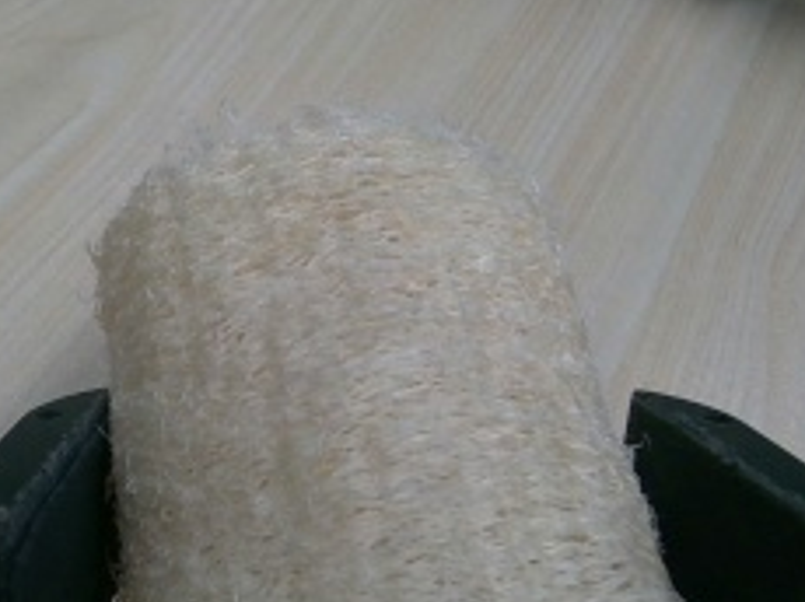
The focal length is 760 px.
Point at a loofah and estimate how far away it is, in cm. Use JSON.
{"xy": [358, 481], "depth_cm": 5.8}
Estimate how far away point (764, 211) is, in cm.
16.5
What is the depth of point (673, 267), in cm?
15.6
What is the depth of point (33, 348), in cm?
13.6
